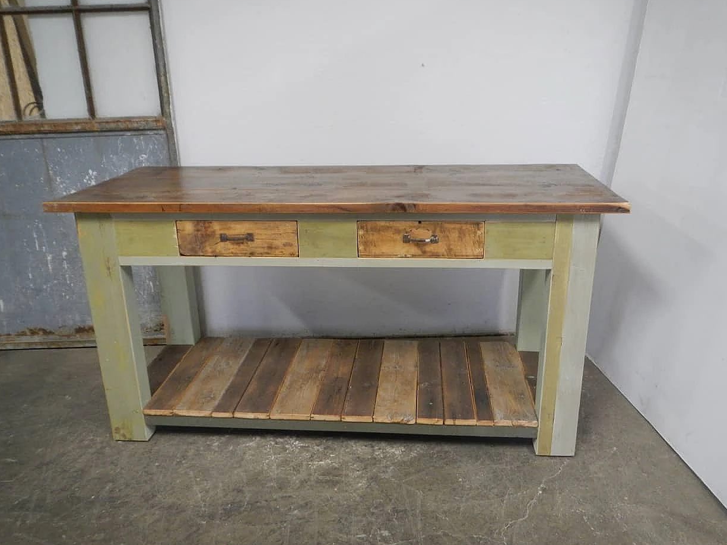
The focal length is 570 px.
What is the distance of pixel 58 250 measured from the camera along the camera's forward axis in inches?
110

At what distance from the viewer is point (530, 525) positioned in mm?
1760

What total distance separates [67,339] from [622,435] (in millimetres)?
2656

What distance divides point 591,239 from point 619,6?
1231mm

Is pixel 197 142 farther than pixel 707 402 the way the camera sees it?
Yes

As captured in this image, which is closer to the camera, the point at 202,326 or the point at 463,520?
the point at 463,520

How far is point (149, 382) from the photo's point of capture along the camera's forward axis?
7.70 ft

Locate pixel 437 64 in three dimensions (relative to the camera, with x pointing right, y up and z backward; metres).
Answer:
(0.32, 0.91, -2.50)

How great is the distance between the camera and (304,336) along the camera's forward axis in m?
2.94

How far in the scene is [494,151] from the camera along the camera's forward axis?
261 centimetres

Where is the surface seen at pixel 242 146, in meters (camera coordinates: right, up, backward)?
(-0.56, 0.58, -2.64)

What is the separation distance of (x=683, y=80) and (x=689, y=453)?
1332mm

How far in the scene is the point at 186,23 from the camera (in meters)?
2.48

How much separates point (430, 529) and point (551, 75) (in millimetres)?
1919

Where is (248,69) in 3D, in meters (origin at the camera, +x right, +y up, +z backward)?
(-0.51, 0.90, -2.53)

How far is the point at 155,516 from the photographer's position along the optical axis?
1838 millimetres

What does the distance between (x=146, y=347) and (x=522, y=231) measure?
6.67 feet

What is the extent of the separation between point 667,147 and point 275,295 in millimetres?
1841

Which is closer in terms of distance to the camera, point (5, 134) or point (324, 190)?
point (324, 190)

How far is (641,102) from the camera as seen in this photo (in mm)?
2335

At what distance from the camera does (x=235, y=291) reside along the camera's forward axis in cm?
287
